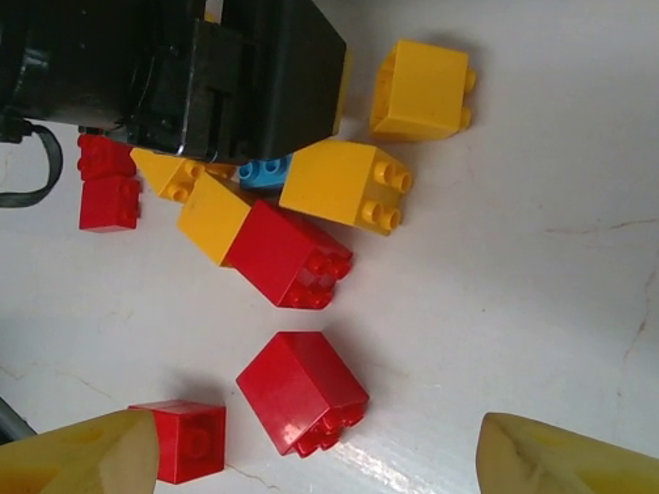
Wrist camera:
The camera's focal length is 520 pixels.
A bar sliding in from the right side of the image would reach which one last, the red lego @ (303,393) or the yellow lego @ (425,81)?
=> the red lego
Are both of these false from the camera's view: 'the yellow lego @ (425,81) is left of the gripper' and 'the gripper is right of the yellow lego @ (425,81)'?
=> yes
